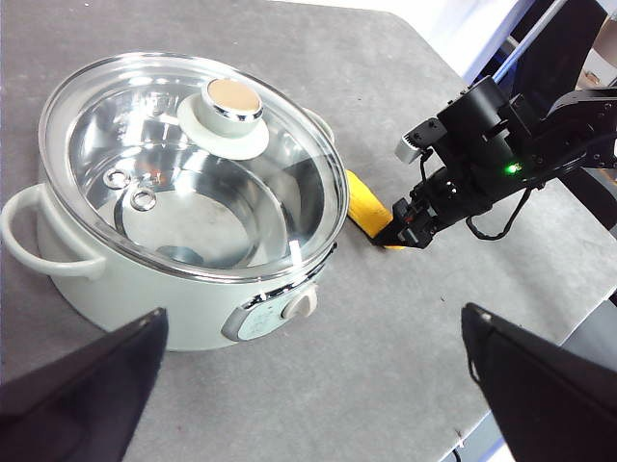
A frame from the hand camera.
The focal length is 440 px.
pixel (233, 324) depth value = 329 mm
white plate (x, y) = not in view
lid position in the image = (194, 163)
pot in view = yes
pixel (64, 236) depth = 286 mm
